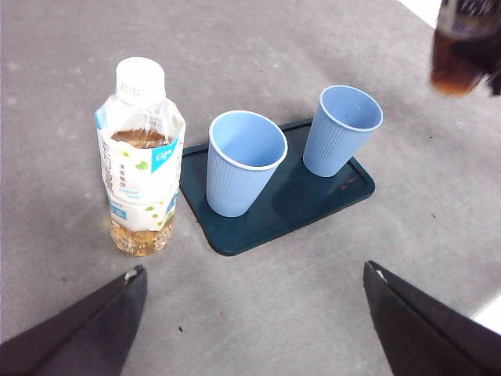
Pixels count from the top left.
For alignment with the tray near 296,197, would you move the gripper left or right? Right.
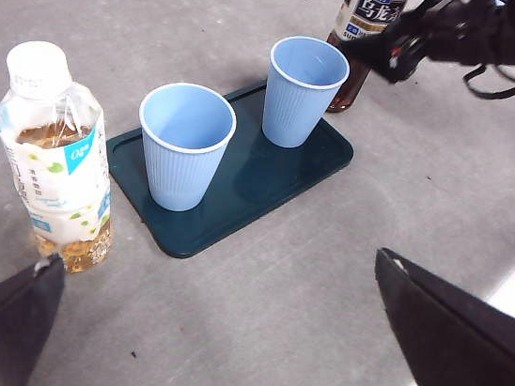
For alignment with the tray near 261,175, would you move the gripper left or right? Right.
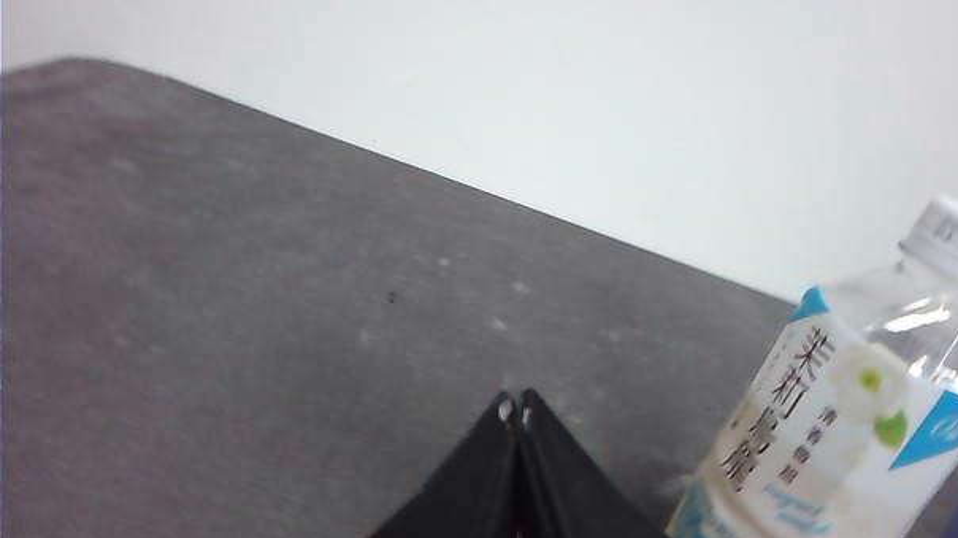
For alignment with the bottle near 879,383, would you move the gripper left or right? Right.
